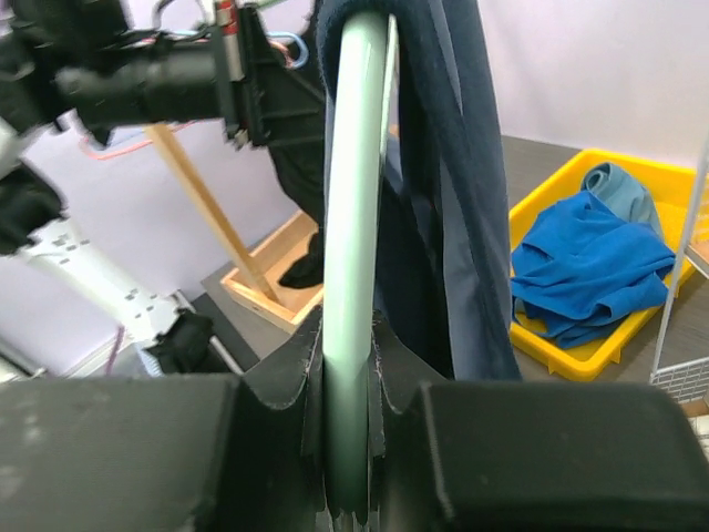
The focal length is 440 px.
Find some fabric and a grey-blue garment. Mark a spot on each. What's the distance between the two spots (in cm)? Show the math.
Fabric: at (589, 268), depth ≈ 48.9 cm
Grey-blue garment: at (449, 126), depth ≈ 12.6 cm
Difference in the image plane ≈ 24.2 cm
Depth difference = 48.9 - 12.6 = 36.3 cm
Total distance = sqrt(difference in the image plane^2 + depth difference^2) = sqrt(24.2^2 + 36.3^2) = 43.6 cm
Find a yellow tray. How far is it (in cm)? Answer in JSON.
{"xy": [668, 182], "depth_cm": 63.3}
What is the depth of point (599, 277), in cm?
48.6
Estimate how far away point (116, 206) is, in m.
0.806
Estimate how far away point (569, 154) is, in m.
0.832
